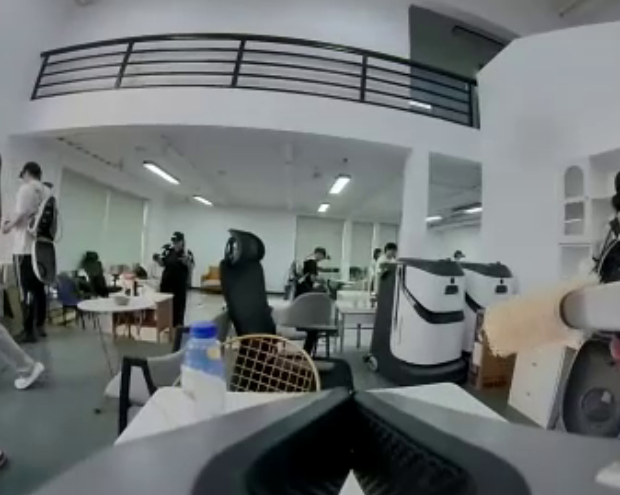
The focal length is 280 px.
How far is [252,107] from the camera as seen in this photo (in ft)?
9.38

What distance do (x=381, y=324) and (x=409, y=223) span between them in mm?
1249

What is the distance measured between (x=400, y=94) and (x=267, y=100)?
1.66 m

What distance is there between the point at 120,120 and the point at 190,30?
1.50 metres

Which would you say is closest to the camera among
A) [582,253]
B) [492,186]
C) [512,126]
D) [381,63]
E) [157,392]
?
[157,392]

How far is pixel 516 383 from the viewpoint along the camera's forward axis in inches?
60.25

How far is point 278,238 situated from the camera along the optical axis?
21.090 ft

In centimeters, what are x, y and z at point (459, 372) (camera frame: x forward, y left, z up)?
(196.4, -121.6, -104.5)

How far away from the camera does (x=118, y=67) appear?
9.452 feet

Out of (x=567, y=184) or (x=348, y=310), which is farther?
(x=348, y=310)

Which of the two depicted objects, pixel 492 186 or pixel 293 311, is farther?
pixel 492 186

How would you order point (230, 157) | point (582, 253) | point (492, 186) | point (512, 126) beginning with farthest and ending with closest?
point (230, 157) → point (492, 186) → point (512, 126) → point (582, 253)

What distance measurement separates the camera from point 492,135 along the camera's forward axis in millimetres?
2761

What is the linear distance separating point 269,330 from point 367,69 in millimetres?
3346

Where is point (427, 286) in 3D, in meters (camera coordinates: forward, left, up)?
(2.001, -0.905, -0.299)

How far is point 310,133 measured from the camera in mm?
2901

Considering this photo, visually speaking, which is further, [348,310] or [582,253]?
[348,310]

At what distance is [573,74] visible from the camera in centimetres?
155.5

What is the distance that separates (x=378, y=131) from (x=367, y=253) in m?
3.29

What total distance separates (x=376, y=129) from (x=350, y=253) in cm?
323.6

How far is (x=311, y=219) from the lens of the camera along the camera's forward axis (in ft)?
20.22

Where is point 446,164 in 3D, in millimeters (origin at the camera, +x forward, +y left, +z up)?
(3374, -1806, 1136)

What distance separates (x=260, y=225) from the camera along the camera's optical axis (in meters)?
6.41
